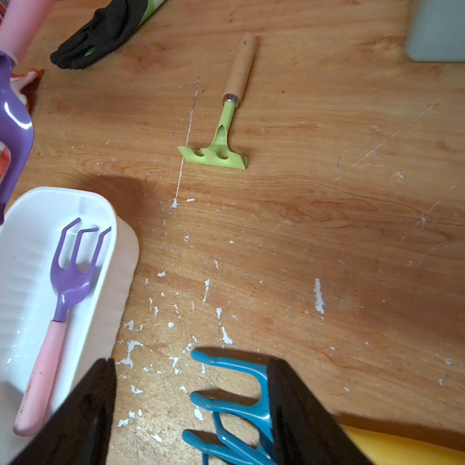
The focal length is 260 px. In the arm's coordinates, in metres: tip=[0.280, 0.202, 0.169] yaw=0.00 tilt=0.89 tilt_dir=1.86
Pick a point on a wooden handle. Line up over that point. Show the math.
Wooden handle: at (246, 47)
Spot straight below the gripper: (255, 353)
Gap right in the image: about 0.016 m (as if seen from straight overhead; perspective puts the point's pixel left of the landing spot)
Gap up in the image: about 0.324 m
Image right, in the arm's axes = (cos(yaw), sin(yaw)) = (cos(0.00), sin(0.00)) = (1.000, 0.000)
Image up, in the arm's axes = (-sin(yaw), cos(yaw)) = (0.000, 1.000)
Move = gap right * image right + gap up * image up = 0.016 * (1.000, 0.000) + 0.324 * (0.000, 1.000) = (0.016, 0.324) m
New position = tip + move = (0.280, 0.202) + (0.016, 0.324) = (0.296, 0.526) m
Distance to move = sqrt(0.016^2 + 0.324^2) = 0.324 m
Lined up before the move (within 0.02 m)? 0.324 >= 0.02, so no
